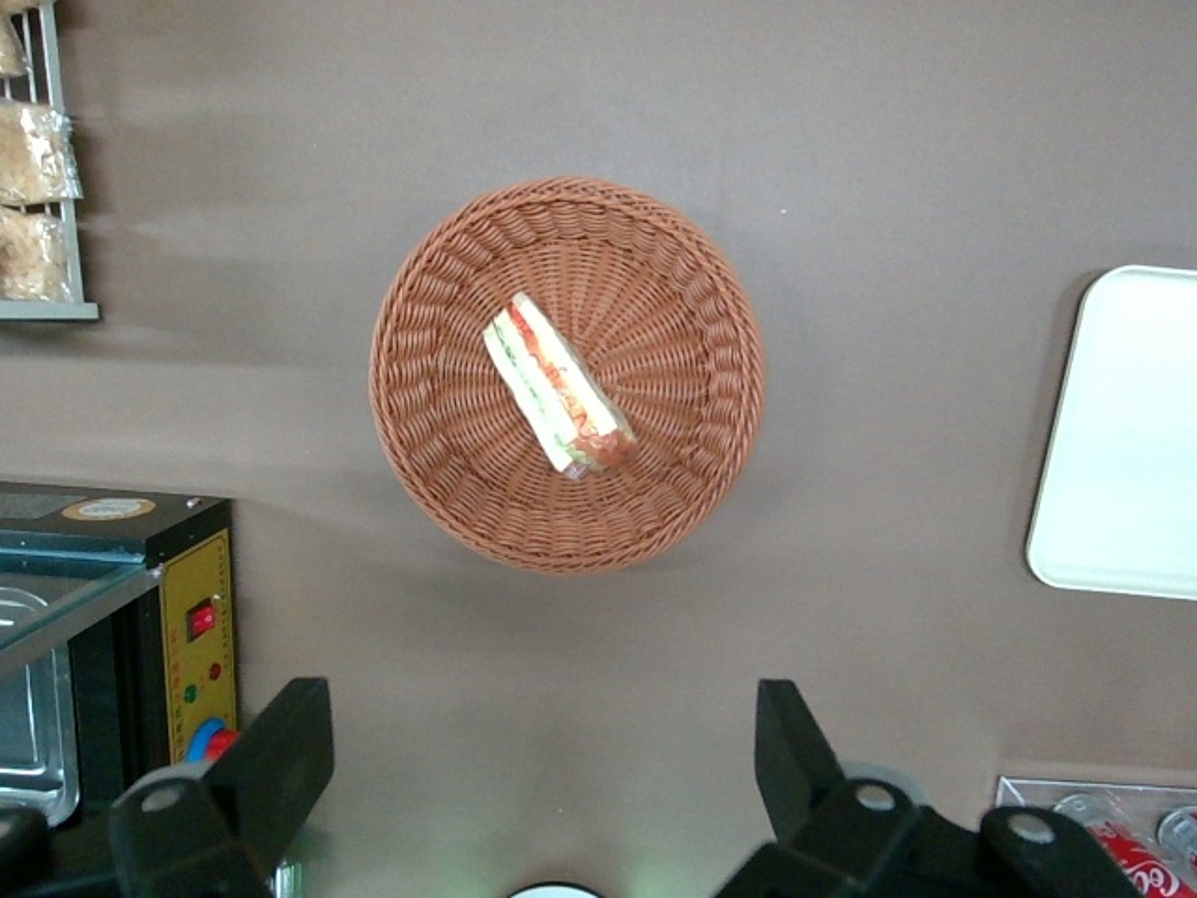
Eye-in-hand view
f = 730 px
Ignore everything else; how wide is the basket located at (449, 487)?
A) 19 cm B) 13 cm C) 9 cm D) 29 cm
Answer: D
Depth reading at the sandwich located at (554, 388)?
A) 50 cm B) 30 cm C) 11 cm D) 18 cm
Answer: A
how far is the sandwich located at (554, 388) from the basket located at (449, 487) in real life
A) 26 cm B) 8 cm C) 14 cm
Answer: C
